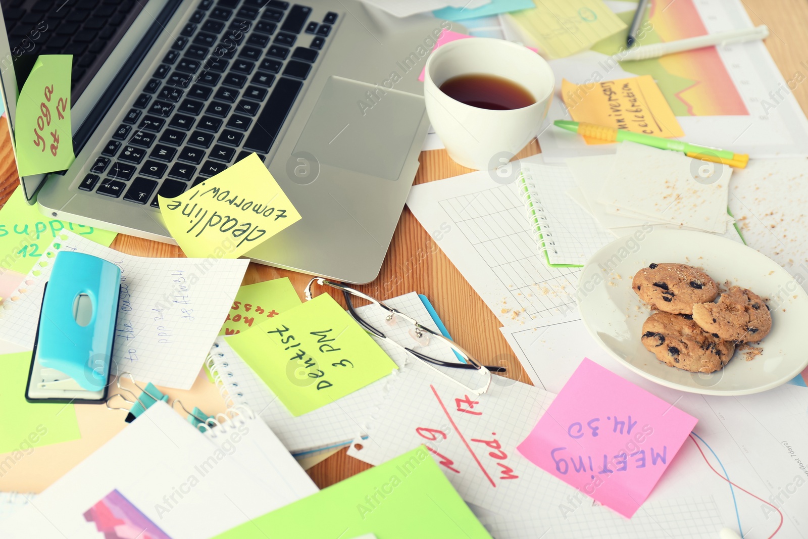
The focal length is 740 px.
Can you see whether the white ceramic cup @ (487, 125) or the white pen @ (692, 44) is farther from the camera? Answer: white pen
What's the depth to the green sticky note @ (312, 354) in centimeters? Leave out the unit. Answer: 41.2
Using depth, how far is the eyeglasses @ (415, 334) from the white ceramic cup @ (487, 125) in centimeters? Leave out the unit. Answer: 14.7
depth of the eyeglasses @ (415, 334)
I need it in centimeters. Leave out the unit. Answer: 42.6
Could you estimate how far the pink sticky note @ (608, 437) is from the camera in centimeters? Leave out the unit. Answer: 39.3
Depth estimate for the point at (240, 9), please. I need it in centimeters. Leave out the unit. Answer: 55.8
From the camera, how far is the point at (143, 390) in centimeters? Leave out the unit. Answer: 39.4
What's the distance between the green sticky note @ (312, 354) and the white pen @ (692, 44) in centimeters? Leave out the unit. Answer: 43.9
